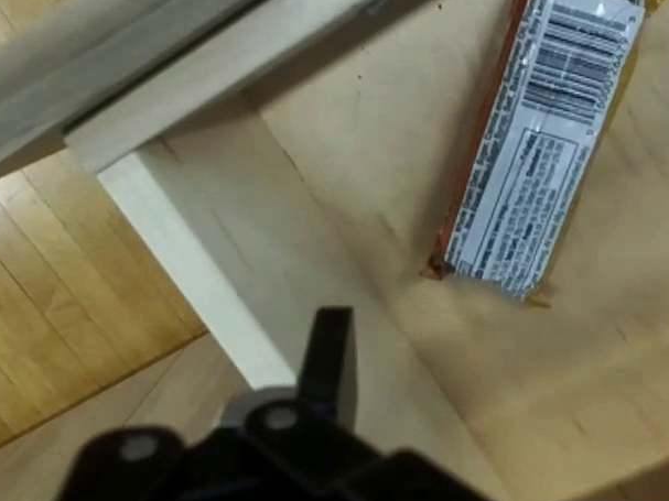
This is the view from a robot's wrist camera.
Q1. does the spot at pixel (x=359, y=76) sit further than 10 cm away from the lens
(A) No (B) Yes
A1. (B)

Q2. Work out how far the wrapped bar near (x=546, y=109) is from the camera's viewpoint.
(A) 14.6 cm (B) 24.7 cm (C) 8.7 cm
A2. (B)

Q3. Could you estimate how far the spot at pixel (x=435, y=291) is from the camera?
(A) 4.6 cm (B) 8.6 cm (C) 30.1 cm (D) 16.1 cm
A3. (C)

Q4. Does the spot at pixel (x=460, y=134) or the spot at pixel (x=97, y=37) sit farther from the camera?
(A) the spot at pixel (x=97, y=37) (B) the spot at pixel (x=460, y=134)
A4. (B)

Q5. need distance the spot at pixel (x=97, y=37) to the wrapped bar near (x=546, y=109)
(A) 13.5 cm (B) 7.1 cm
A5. (A)

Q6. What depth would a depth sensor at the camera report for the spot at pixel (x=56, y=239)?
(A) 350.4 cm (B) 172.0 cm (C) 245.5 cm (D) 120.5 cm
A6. (D)

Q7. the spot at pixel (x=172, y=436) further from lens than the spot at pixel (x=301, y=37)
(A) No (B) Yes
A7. (A)

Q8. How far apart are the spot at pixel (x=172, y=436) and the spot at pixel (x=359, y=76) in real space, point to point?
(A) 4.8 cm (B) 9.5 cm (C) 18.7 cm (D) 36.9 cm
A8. (C)

